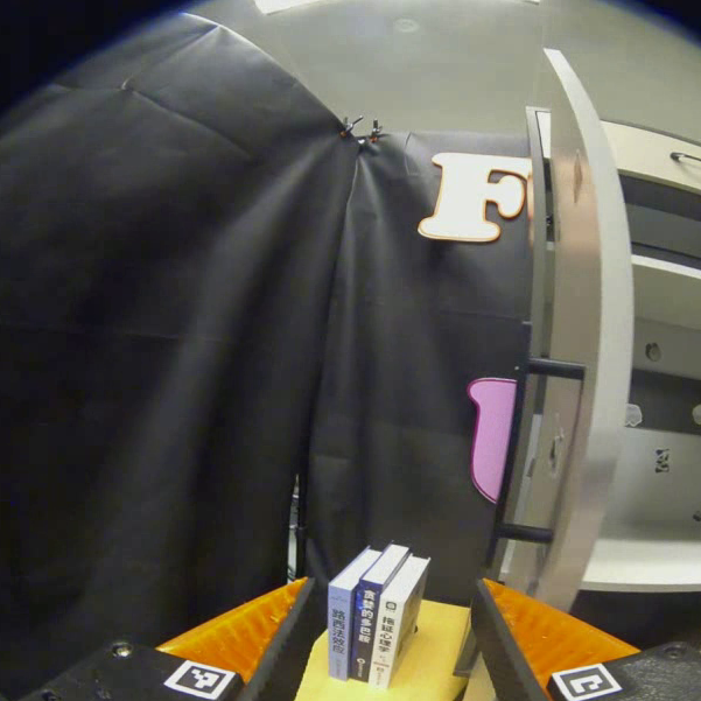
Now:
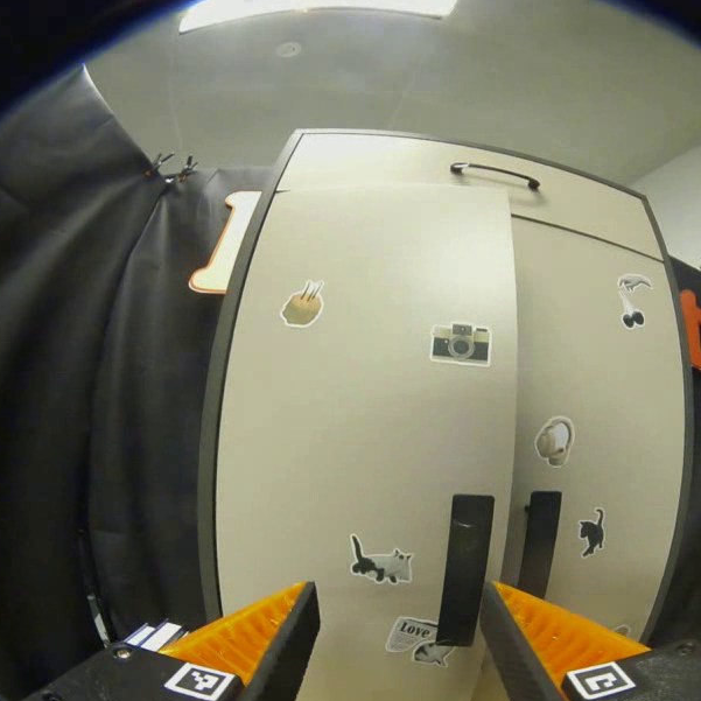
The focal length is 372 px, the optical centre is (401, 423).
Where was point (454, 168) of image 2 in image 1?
[673, 157]
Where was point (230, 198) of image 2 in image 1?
[436, 158]
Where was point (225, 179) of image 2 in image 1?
[422, 141]
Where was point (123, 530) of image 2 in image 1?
[345, 455]
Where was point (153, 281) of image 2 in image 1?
[373, 227]
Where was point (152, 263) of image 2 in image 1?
[368, 211]
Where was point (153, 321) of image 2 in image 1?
[379, 262]
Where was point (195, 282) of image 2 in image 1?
[425, 230]
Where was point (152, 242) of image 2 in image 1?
[363, 193]
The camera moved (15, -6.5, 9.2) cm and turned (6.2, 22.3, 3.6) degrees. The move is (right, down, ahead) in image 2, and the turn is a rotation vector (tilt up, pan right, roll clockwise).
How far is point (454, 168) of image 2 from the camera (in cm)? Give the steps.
Match in image 1: (673, 157)
Lens distortion: too large to triangulate
Depth by eye: about 33.1 cm
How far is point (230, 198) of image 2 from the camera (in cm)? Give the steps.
Match in image 1: (436, 158)
Lens distortion: too large to triangulate
Depth by eye: about 61.9 cm
